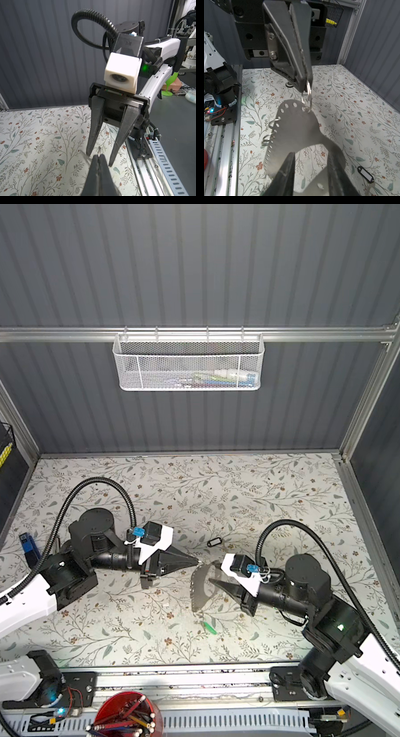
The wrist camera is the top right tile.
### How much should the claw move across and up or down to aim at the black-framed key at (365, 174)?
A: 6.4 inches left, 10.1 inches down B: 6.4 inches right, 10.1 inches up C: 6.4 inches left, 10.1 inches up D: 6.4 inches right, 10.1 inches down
D

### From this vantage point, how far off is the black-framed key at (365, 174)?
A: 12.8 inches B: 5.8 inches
A

